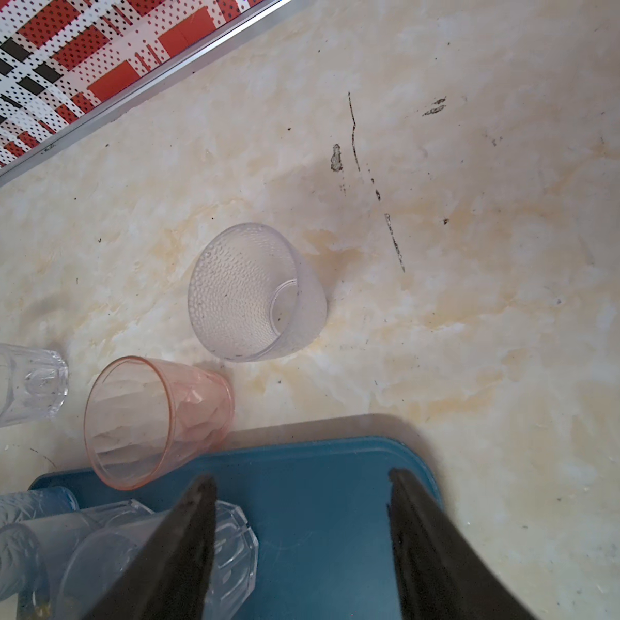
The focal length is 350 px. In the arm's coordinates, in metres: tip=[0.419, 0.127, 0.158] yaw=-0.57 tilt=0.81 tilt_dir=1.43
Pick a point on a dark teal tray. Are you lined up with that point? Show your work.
Dark teal tray: pixel (311, 492)
Where the gripper would land if lowered vertically: (388, 447)
Offset right in the picture: about -0.056 m
Offset up in the picture: about -0.030 m
Picture right, in the arm's axes = (cos(yaw), sin(yaw)) = (cos(-0.57), sin(-0.57)) = (0.842, -0.540)
Picture up, in the arm's axes = (-sin(yaw), cos(yaw)) = (0.540, 0.842)
Move = offset right * picture right + offset up * picture up = -0.056 * (0.842, -0.540) + (-0.030) * (0.540, 0.842) = (-0.063, 0.005) m
Goal = tip + move = (0.419, 0.127) + (-0.063, 0.005) = (0.356, 0.132) m
Length of the move = sqrt((-0.063)^2 + 0.005^2) = 0.063 m
Lined up (within 0.02 m)? 0.063 >= 0.02, so no
